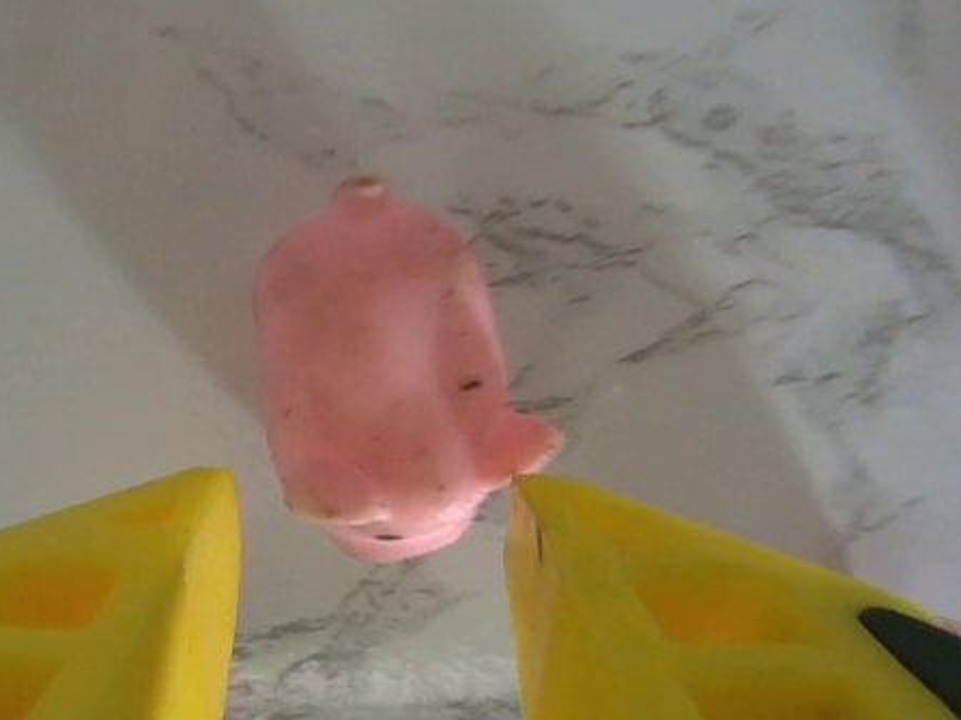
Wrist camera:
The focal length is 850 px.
> Report fingertip-to-pink pig @ (394, 428) range. Report lengths in centimeters. A rough figure will do.
The fingertips are 1 cm from the pink pig @ (394, 428).
